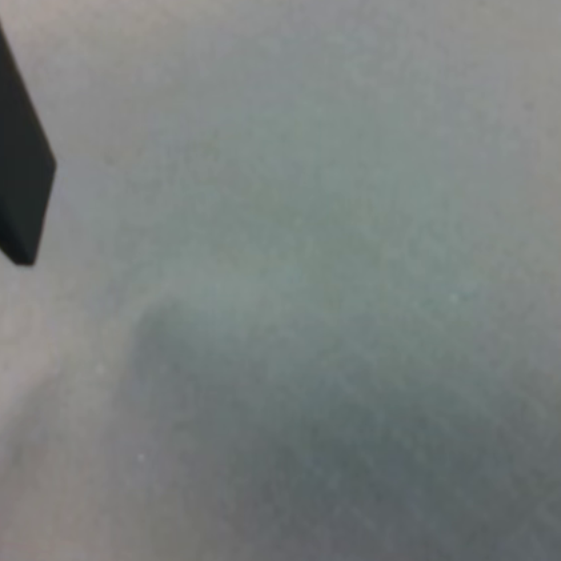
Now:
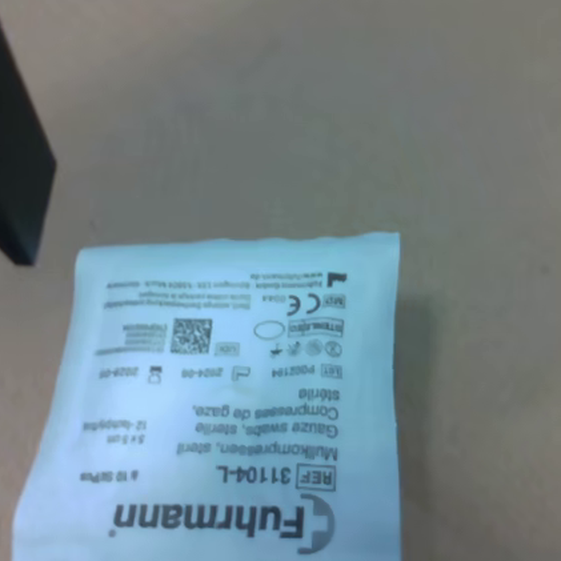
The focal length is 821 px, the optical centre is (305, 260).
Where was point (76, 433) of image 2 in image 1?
out of view
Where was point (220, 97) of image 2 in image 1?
[133, 230]
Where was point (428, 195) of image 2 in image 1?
[471, 431]
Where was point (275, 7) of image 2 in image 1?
[245, 95]
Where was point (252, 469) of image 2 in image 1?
out of view
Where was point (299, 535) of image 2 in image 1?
out of view
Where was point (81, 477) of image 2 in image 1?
out of view
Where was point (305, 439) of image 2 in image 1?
out of view
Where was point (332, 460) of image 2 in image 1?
out of view
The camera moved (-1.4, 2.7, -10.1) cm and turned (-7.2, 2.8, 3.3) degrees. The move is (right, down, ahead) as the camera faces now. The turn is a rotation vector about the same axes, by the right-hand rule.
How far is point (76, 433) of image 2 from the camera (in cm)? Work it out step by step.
Match in image 1: out of view, so can't triangulate
Depth ≈ 16.1 cm
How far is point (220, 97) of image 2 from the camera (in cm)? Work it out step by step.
Match in image 1: (133, 230)
Lens distortion: small
Corrected for the turn = (133, 230) rotated by (7.2, -2.8, -3.3) degrees = (84, 136)
Shift in x = 84 - 220 = -136 px
Pixels from centre = 84 - 305 = -221 px
Depth = (focal length * move right - pixels from centre * move ahead) / shift = (821 * (-1.4) - (-221) * (-10.1)) / (-136) = (-1149.4 - 2232.1) / (-136) = -3381.5 / (-136) = 24.9 cm
